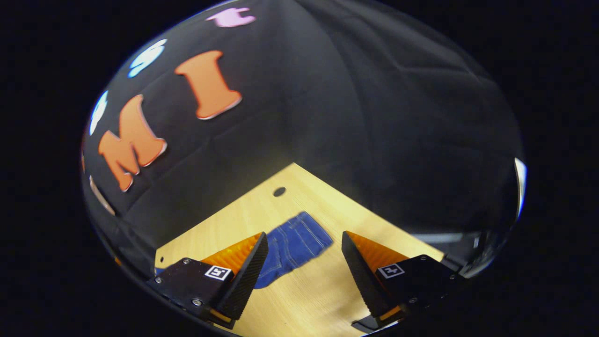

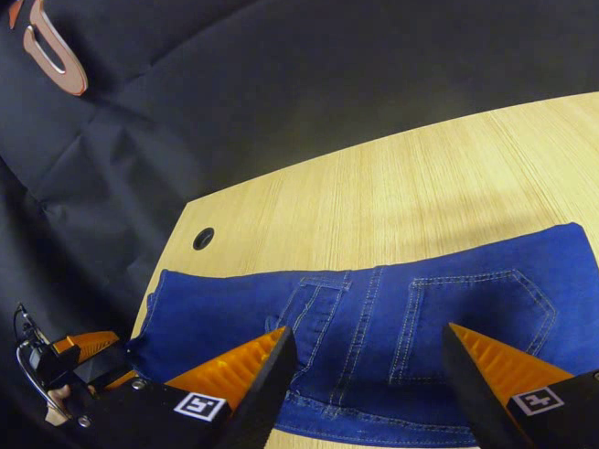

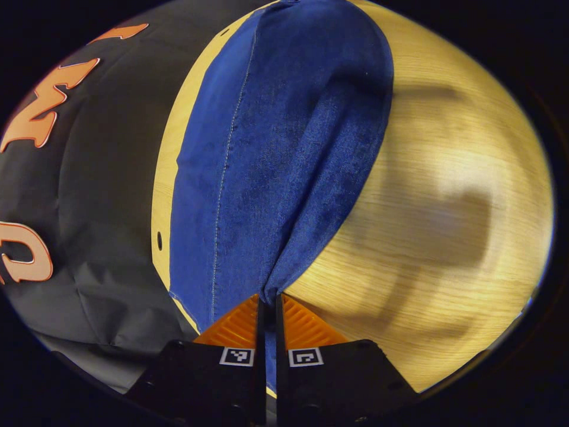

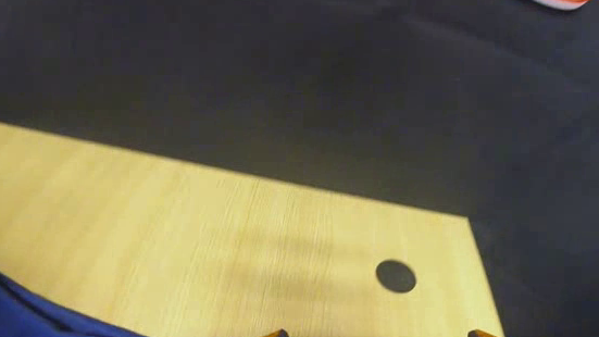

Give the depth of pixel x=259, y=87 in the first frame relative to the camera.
~17.4 inches.
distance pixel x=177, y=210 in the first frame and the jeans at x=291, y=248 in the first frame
~21.9 inches.
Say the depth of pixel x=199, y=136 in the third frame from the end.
~19.5 inches.
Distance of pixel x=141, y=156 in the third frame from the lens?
~17.1 inches.
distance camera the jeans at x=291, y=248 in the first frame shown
~11.9 inches.
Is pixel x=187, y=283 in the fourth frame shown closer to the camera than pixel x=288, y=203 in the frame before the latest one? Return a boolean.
False
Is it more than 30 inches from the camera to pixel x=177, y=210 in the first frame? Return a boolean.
False
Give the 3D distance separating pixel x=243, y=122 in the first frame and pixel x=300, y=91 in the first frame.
~9.9 inches.
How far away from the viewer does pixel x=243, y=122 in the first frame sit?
~19.1 inches.
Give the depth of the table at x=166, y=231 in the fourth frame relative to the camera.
~18.1 inches.
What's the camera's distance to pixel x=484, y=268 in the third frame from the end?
~8.0 inches.
